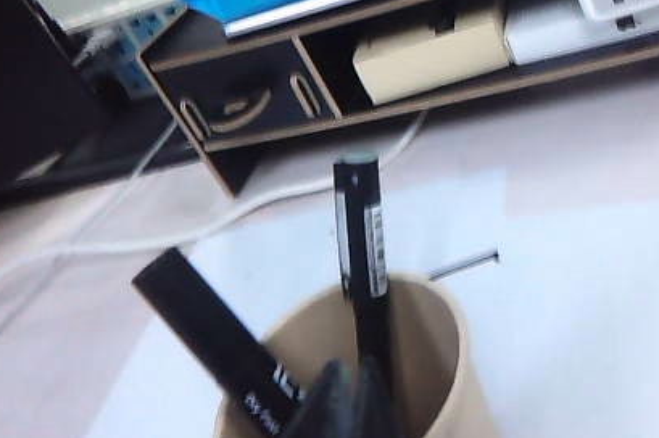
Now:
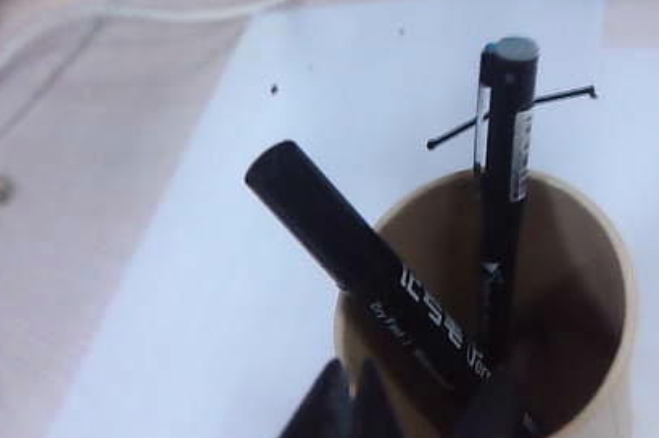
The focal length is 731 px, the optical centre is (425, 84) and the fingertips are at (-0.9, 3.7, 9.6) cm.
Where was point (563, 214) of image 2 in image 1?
[427, 313]
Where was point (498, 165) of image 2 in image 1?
[358, 266]
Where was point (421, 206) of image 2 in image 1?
[301, 323]
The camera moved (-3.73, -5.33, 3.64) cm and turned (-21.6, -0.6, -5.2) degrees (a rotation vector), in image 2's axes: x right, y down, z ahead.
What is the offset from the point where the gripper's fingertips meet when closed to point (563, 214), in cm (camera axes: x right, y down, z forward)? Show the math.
In image 1: (427, 313)
Lens distortion: small
With the camera's turn undone = (427, 313) rotated by (21.6, 0.6, 5.2) degrees = (427, 30)
Shift in y = 30 - 214 = -184 px
Pixels from centre = 30 - 84 = -54 px
Depth = (focal length * move down - pixels from centre * move ahead) / shift = (731 * (-5.33) - (-54) * 3.64) / (-184) = (-3896.23 - (-196.56)) / (-184) = -3699.67 / (-184) = 20.1 cm
Right of the camera = (x - centre x) * depth / focal length = (563 - 425) * 20.1 / 731 = 3.8 cm
Down from the camera = (y - centre y) * depth / focal length = (214 - 84) * 20.1 / 731 = 3.6 cm
Offset = (right, down, depth) - fingertips = (3.8, 3.6, 20.1) - (-0.9, 3.7, 9.6) = (4.7, -0.1, 10.5) cm
Between the fingers? no
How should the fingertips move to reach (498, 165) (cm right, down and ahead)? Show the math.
In image 1: (358, 266)
Lens distortion: small
With the camera's turn undone = (358, 266) rotated by (21.6, 0.6, 5.2) degrees = (364, -20)
Shift in y = -20 - 165 = -185 px
Pixels from centre = -20 - 84 = -104 px
Depth = (focal length * move down - pixels from centre * move ahead) / shift = (731 * (-5.33) - (-104) * 3.64) / (-185) = (-3896.23 - (-378.56)) / (-185) = -3517.67 / (-185) = 19.0 cm
Right of the camera = (x - centre x) * depth / focal length = (498 - 425) * 19.0 / 731 = 1.9 cm
Down from the camera = (y - centre y) * depth / focal length = (165 - 84) * 19.0 / 731 = 2.1 cm
Offset = (right, down, depth) - fingertips = (1.9, 2.1, 19.0) - (-0.9, 3.7, 9.6) = (2.8, -1.6, 9.4) cm
Between the fingers? no
